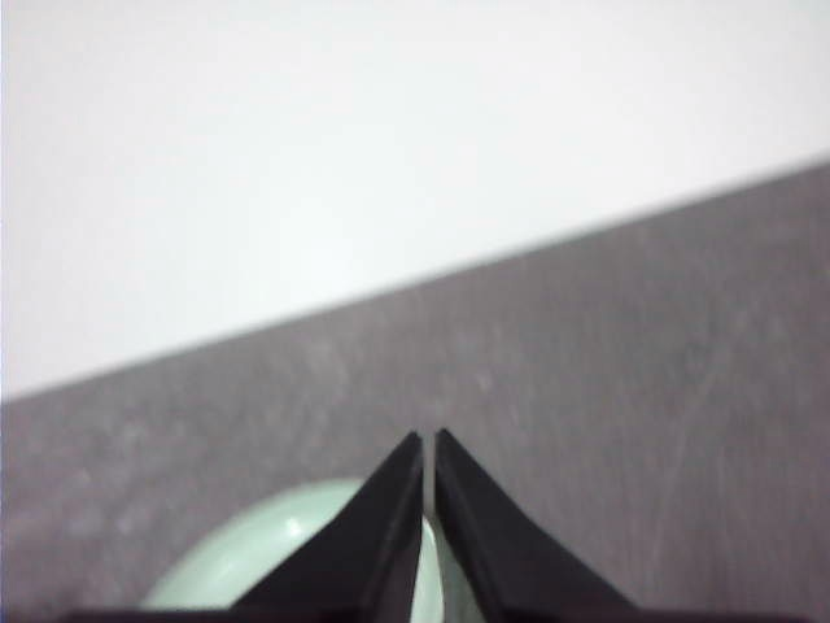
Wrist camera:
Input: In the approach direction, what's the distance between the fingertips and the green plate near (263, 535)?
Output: Approximately 8.8 inches.
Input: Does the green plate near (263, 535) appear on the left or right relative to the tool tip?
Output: Left, as far as I can tell.
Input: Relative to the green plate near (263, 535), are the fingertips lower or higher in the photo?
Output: In the photo, the fingertips appear higher than the green plate near (263, 535).
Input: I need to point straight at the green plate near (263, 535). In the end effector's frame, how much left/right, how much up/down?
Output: You'd move 4.5 inches left and 8.9 inches down.
